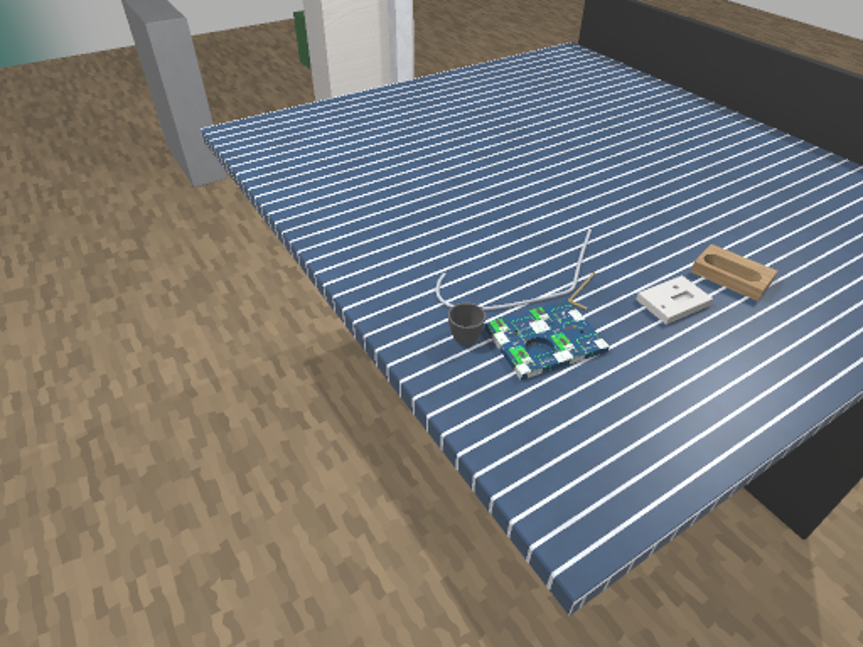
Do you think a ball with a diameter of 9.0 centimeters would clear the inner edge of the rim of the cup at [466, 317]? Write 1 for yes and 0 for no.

0

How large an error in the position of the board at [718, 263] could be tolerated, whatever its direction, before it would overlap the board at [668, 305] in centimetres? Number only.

3.3

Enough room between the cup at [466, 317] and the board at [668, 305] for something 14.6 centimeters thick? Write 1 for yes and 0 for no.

1

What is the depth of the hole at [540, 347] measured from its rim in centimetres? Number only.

0.9

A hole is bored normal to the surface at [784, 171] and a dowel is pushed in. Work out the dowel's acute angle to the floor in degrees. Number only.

90

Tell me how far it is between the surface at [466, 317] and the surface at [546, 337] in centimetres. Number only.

10.3

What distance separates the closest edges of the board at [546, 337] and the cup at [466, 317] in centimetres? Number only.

0.9

